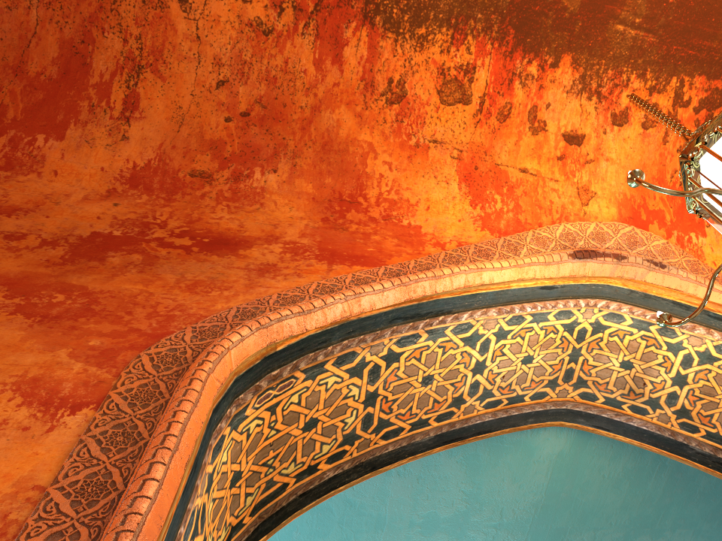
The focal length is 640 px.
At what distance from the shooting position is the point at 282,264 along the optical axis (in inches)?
126

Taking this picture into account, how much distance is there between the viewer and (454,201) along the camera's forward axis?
3740 millimetres

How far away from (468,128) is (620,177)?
1.02m

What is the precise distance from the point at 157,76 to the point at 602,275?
8.83 feet

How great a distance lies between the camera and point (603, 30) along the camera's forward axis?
3756 mm

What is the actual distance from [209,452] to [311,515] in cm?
244

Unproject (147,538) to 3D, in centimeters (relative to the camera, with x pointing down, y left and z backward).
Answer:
(66, 50, -169)

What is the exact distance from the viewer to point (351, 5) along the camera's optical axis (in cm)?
385

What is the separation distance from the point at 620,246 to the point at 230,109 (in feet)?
7.70

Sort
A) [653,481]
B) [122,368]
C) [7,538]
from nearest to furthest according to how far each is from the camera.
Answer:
[7,538] → [122,368] → [653,481]

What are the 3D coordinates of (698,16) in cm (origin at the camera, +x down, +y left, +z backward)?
(-153, -196, -361)

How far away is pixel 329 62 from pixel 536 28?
122 cm

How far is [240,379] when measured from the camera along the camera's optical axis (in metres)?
2.52

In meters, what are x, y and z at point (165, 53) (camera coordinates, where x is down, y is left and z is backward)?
(-1.16, 1.03, -3.94)

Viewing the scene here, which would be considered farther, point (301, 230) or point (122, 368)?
point (301, 230)

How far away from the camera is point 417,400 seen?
3.46 metres

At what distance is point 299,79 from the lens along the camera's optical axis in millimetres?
3938

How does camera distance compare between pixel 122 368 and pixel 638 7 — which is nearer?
pixel 122 368

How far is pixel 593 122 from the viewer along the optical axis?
3.94 meters

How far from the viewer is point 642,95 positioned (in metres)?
3.90

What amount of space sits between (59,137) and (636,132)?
3.23 metres

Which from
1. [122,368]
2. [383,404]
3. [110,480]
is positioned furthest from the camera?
[383,404]
